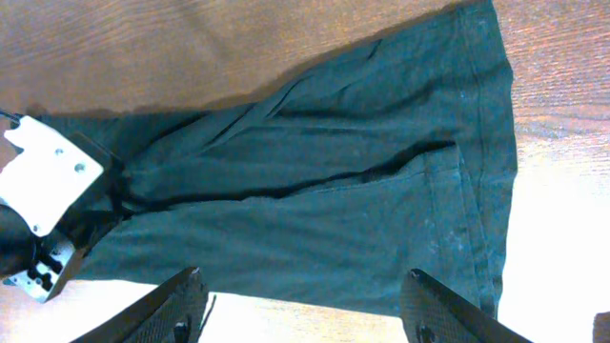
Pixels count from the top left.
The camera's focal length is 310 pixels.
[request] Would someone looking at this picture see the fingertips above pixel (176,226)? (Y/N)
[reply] N
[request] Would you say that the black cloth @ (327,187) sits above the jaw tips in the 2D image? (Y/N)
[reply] Y
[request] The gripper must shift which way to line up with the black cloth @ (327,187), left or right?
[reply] right
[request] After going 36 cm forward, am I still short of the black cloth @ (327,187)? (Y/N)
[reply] N
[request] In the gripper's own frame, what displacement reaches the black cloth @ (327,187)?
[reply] 2.2 cm to the right, 5.9 cm down, 17.8 cm forward
